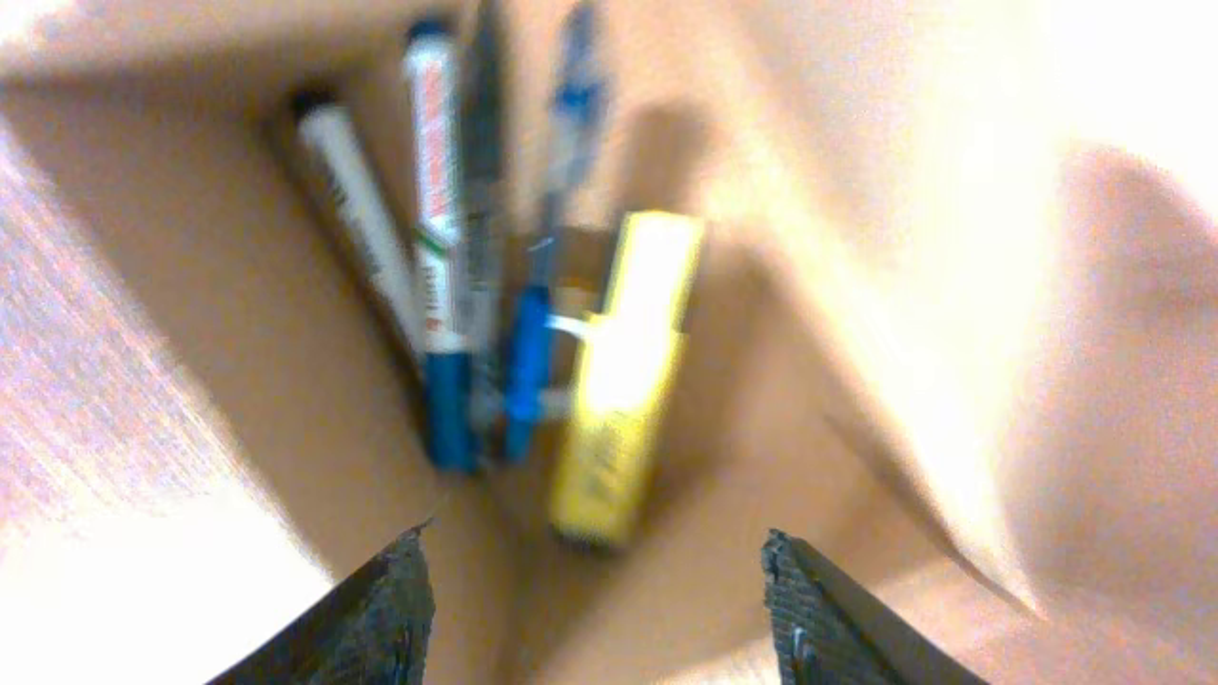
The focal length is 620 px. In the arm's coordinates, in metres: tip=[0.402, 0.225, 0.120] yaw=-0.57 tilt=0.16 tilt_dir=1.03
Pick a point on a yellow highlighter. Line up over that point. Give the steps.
Yellow highlighter: at (632, 335)
Spot straight below the gripper: (606, 356)
Gap right in the image ~ 0.008 m
Gap up in the image ~ 0.008 m
Image right, in the arm's axes = (cos(yaw), sin(yaw)) = (cos(-0.57), sin(-0.57)) = (0.842, -0.540)
Image up, in the arm's axes = (-sin(yaw), cos(yaw)) = (0.540, 0.842)
Move = gap right * image right + gap up * image up = 0.008 * (0.842, -0.540) + 0.008 * (0.540, 0.842) = (0.011, 0.002) m
Goal = tip + move = (0.402, 0.225) + (0.011, 0.002) = (0.413, 0.227) m
Length of the move = sqrt(0.011**2 + 0.002**2) = 0.011 m
Lined up already (within 0.02 m)? 0.011 < 0.02, so yes
